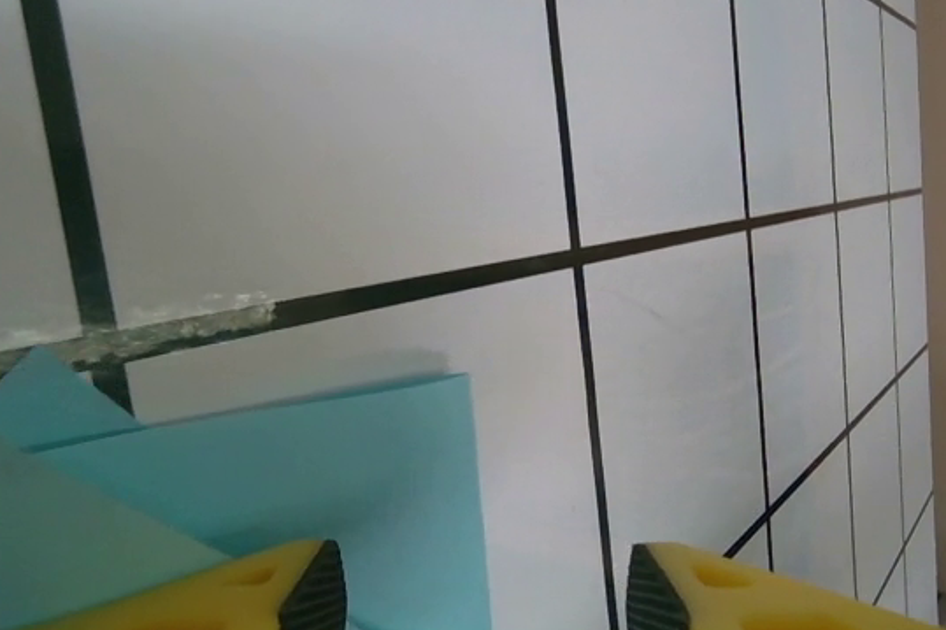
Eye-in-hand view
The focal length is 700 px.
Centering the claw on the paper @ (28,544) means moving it 5.0 centimeters to the left and 1.7 centimeters up.
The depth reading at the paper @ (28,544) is 7.5 centimeters.
